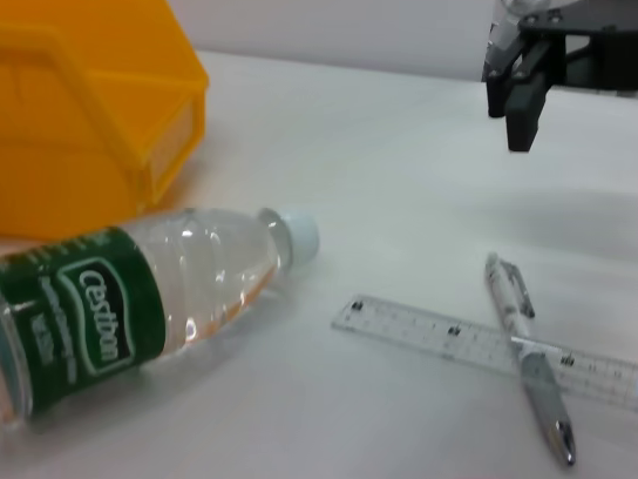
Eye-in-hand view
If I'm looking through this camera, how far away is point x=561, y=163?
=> I'd say 54.5 centimetres.
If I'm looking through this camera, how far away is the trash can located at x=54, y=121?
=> Looks like 35.0 centimetres.
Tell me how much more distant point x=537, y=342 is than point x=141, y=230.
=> Looks like 4.6 centimetres.
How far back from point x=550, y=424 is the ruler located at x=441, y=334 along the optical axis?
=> 5.3 centimetres more distance.
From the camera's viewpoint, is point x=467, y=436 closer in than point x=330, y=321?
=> Yes
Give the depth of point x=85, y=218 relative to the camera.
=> Somewhere near 38.1 centimetres.
